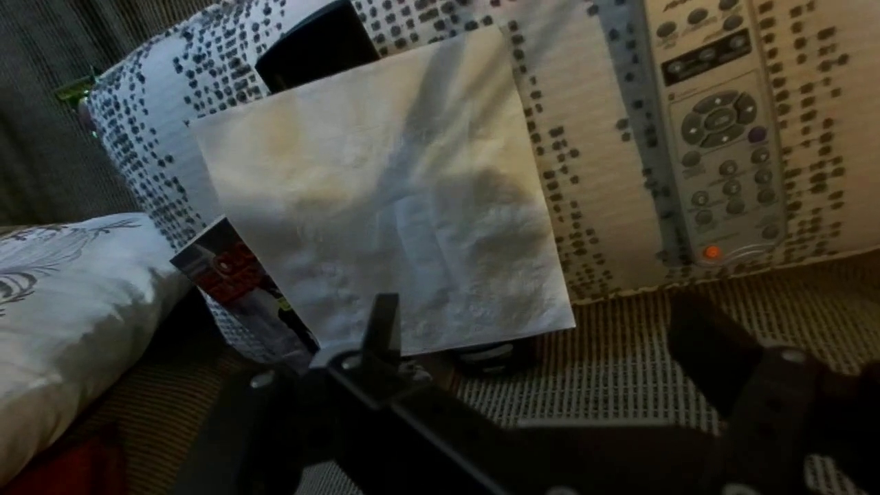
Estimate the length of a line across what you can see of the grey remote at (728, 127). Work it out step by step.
True span ≈ 4.6 cm
Edge pixels: (666, 138), (775, 119)
Span in pixels = √((775 − 666)² + (138 − 119)²) = 111 px
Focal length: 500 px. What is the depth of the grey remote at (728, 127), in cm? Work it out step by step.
Distance = focal length × true span ÷ span in pixels = 500 × 4.6 ÷ 111 = 20.7 cm
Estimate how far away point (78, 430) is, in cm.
43.7
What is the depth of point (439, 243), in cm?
27.3
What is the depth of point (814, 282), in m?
0.315
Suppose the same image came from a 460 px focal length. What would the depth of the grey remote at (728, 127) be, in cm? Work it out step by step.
Distance = focal length × true span ÷ span in pixels = 460 × 4.6 ÷ 111 = 19.1 cm
